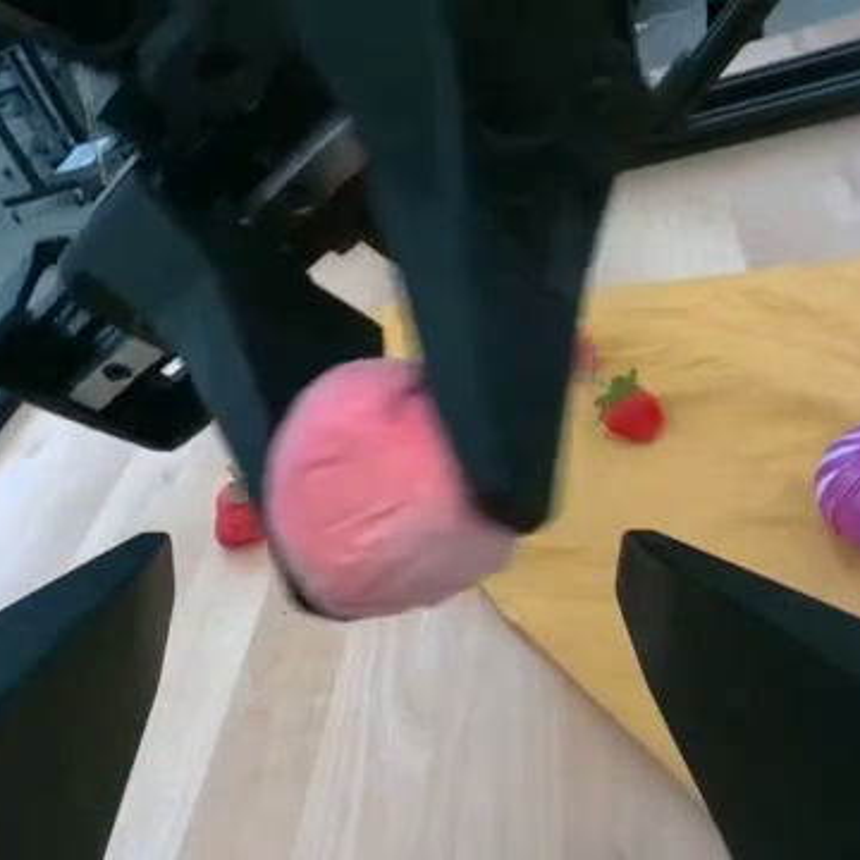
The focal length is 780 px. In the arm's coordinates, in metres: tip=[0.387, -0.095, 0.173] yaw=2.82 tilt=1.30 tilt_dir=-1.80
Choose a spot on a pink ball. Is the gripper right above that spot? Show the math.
Pink ball: pixel (385, 541)
Where the gripper would land: (402, 570)
Gap right in the picture ≈ 0.003 m
Gap up in the picture ≈ -0.016 m (as if seen from straight overhead; perspective puts the point's pixel above the landing spot)
Picture right, in the arm's axes = (cos(yaw), sin(yaw)) = (cos(2.82), sin(2.82)) = (-0.949, 0.316)
Picture up, in the arm's axes = (-sin(yaw), cos(yaw)) = (-0.316, -0.949)
Move = gap right * picture right + gap up * picture up = 0.003 * (-0.949, 0.316) + (-0.016) * (-0.316, -0.949) = (0.002, 0.016) m
Target = tip + move = (0.387, -0.095) + (0.002, 0.016) = (0.389, -0.079) m
Distance to move = sqrt(0.002^2 + 0.016^2) = 0.016 m
Lined up (within 0.02 m)? 0.016 < 0.02, so yes
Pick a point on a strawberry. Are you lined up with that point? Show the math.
Strawberry: pixel (629, 407)
Where the gripper would land: (402, 570)
Gap right in the picture ≈ 0.080 m
Gap up in the picture ≈ 0.213 m
Picture right, in the arm's axes = (cos(yaw), sin(yaw)) = (cos(2.82), sin(2.82)) = (-0.949, 0.316)
Picture up, in the arm's axes = (-sin(yaw), cos(yaw)) = (-0.316, -0.949)
Move = gap right * picture right + gap up * picture up = 0.080 * (-0.949, 0.316) + 0.213 * (-0.316, -0.949) = (-0.143, -0.177) m
Target = tip + move = (0.387, -0.095) + (-0.143, -0.177) = (0.244, -0.272) m
Distance to move = sqrt((-0.143)^2 + (-0.177)^2) = 0.228 m
Lined up (within 0.02 m)? 0.228 >= 0.02, so no
